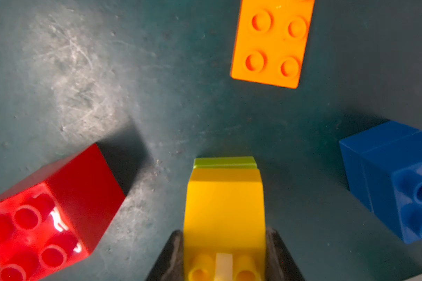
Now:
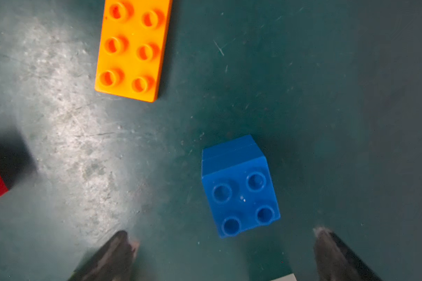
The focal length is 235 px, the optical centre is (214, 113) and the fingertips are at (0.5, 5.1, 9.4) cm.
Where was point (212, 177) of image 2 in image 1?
[408, 172]
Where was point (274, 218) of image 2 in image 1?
out of view
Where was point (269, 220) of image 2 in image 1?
out of view
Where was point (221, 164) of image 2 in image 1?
[405, 156]
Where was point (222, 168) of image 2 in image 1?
[417, 161]
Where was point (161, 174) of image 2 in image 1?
[291, 170]
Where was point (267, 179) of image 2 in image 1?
out of view
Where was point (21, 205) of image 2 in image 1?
[144, 215]
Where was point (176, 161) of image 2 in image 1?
[308, 155]
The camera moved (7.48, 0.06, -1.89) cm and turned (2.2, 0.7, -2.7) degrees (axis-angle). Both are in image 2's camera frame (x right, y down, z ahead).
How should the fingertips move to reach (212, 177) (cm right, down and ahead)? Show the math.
Same point in image 1: (408, 172)
Lens distortion: small
Corrected for the turn = (408, 172) rotated by (-2.2, -0.7, 2.7) degrees = (402, 190)
Disparity in x = 402 − 212 = 190 px
Pixels from centre = 402 − 214 = 188 px
Depth = (focal length × move right − pixels from centre × move ahead) / disparity = (235 × 7.48 − 188 × (-1.89)) / 190 = (1757.8 − (-355.32)) / 190 = 2113.12 / 190 = 11.1 cm
Right of the camera ≈ -0.1 cm
Down from the camera ≈ 2.8 cm
From the fingertips = (right, down, depth) − fingertips = (-0.1, 2.8, 11.1) − (0.5, 5.1, 9.4) = (-0.6, -2.3, 1.7) cm
If I closed now, would that point be between the fingertips? no
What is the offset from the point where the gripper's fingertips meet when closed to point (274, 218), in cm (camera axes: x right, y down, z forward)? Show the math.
Same point in image 1: out of view, so can't triangulate
Depth ≈ 11.6 cm
Right of the camera ≈ 3.0 cm
Down from the camera ≈ 4.9 cm
From the fingertips = (right, down, depth) − fingertips = (3.0, 4.9, 11.6) − (0.5, 5.1, 9.4) = (2.5, -0.2, 2.2) cm
If I closed now, would that point be between the fingertips? no
